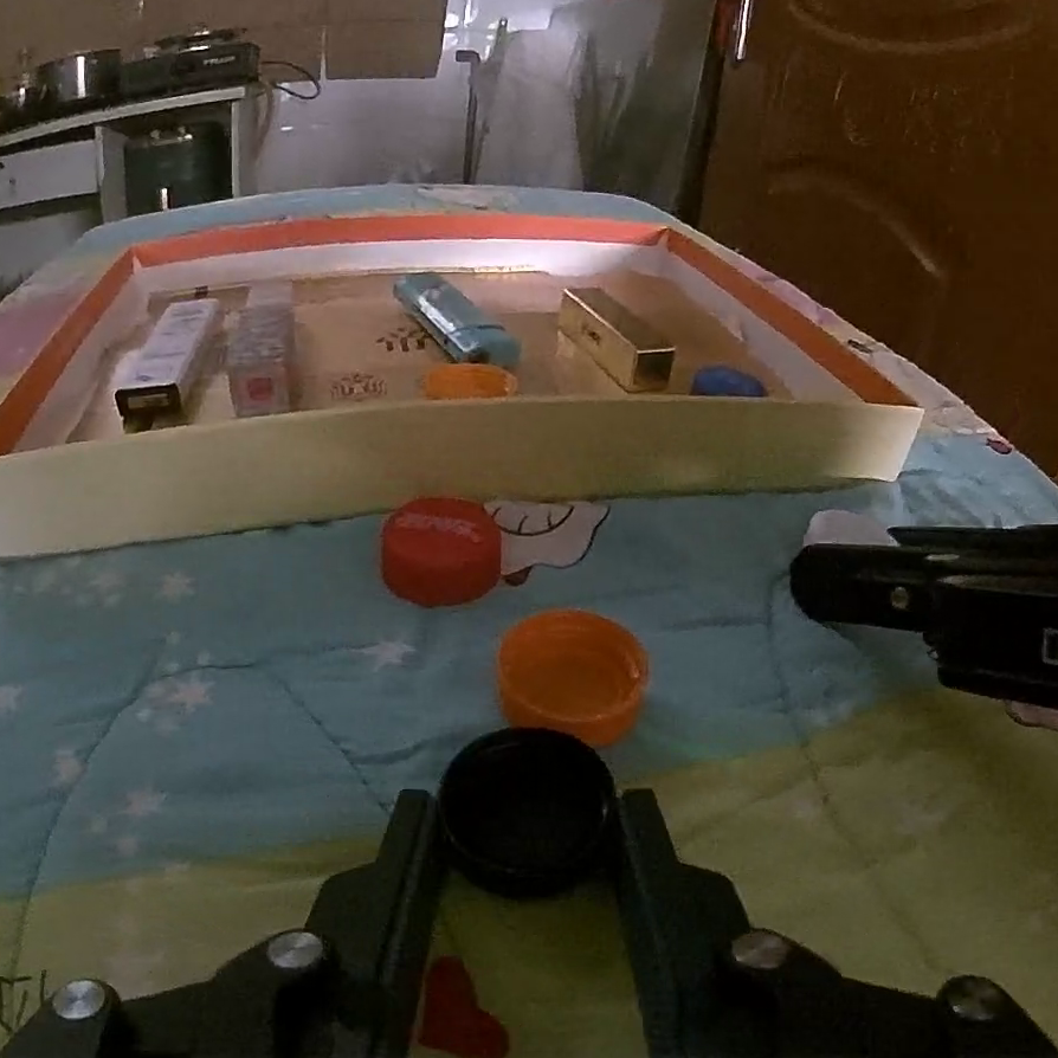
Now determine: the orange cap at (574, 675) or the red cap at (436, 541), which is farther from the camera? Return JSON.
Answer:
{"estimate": "red cap"}
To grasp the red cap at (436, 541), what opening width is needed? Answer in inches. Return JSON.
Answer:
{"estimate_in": 1.1}
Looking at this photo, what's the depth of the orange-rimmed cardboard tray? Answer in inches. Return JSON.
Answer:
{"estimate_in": 6.2}
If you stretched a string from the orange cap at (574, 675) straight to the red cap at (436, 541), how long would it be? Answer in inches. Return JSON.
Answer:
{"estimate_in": 2.0}
